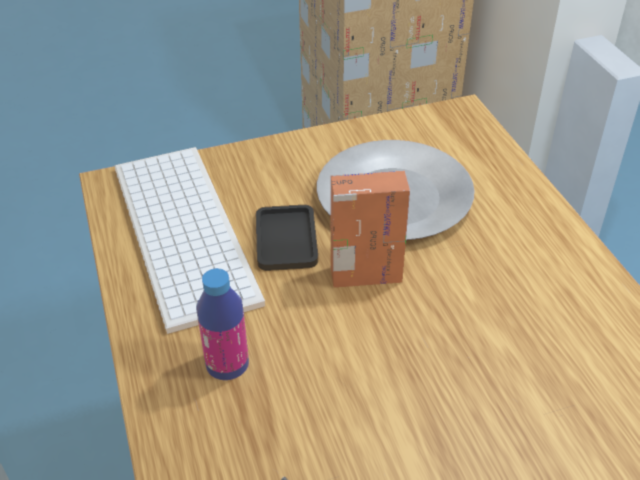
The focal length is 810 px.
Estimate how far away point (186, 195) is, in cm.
120.3
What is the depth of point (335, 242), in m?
1.028
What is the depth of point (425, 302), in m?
1.064
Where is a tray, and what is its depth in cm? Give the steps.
Position in the image: (286, 237)
Edge pixels: (256, 239), (315, 235)
Apparent size = sqrt((315 - 256)^2 + (239 - 235)^2) = 59 px
Real size ≈ 8.3 cm
Depth = focal length * real size / apparent size = 810 * 8.3 / 59 = 113.9 cm
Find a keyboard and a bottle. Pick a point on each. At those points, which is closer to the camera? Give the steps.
Keyboard: at (183, 234), depth ≈ 114.0 cm
Bottle: at (222, 327), depth ≈ 91.0 cm
Depths: 91.0 < 114.0
Closer to the camera: bottle
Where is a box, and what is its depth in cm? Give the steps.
Position in the image: (368, 228)
Edge pixels: (330, 229), (406, 229)
Apparent size = 406 - 330 = 76 px
Real size ≈ 9.6 cm
Depth = focal length * real size / apparent size = 810 * 9.6 / 76 = 102.3 cm
